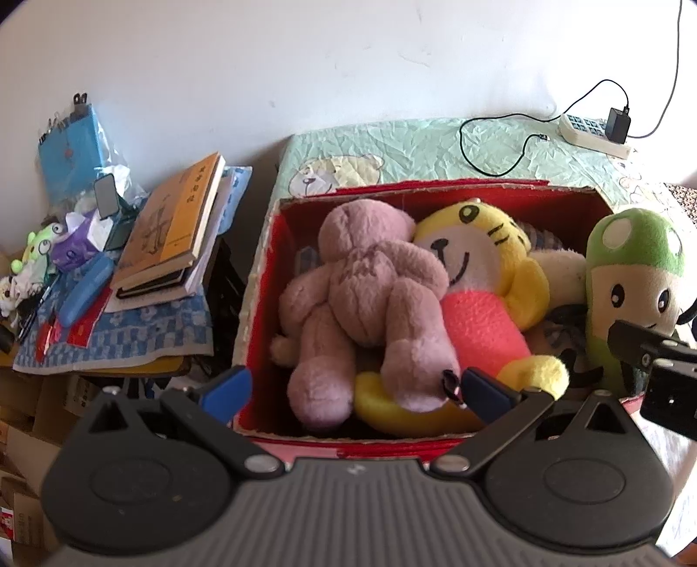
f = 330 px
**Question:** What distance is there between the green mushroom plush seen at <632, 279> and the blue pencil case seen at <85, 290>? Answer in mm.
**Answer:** I'd say 675 millimeters.

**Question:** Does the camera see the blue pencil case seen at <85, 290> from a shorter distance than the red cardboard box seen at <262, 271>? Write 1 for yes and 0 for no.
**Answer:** 0

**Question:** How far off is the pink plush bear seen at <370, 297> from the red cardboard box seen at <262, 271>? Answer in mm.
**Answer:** Estimated: 80 millimeters.

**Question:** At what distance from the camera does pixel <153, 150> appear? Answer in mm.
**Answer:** It's 572 millimeters away.

